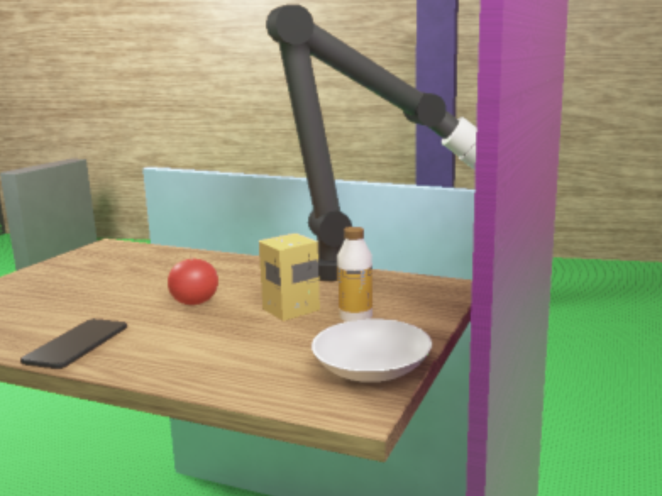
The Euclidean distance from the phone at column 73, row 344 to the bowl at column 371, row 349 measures 0.415 m.
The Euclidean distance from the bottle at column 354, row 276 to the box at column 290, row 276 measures 0.100 m.
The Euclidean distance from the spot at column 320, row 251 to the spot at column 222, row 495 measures 0.873 m.
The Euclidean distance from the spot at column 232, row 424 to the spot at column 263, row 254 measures 0.314 m.
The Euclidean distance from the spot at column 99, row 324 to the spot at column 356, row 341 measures 0.395 m.
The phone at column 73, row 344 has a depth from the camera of 0.970 m.
